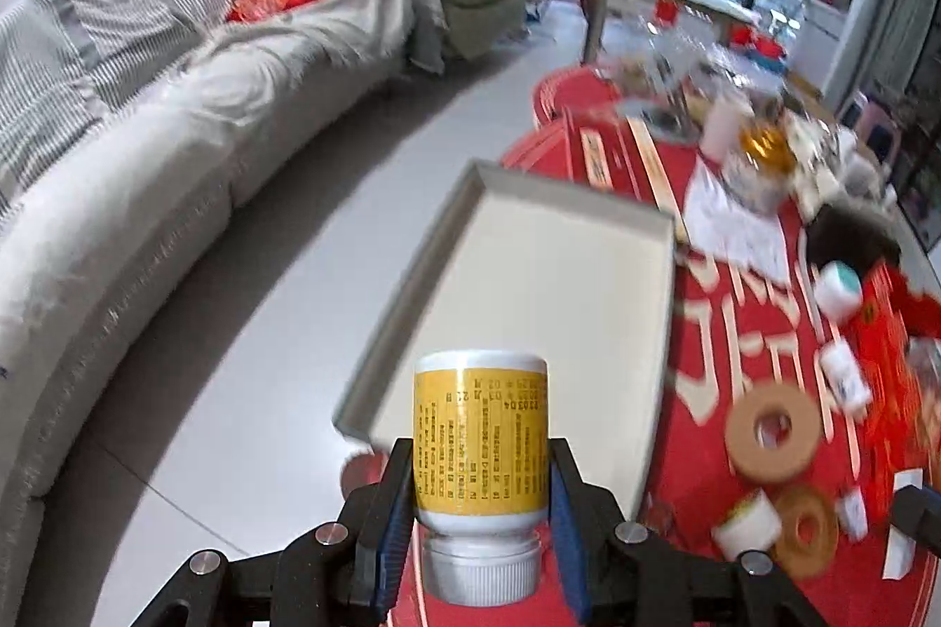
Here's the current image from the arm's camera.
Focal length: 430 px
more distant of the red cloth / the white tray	the white tray
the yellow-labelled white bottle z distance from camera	9.4 cm
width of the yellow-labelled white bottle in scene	3.2 cm
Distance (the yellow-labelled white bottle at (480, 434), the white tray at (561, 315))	27.5 cm
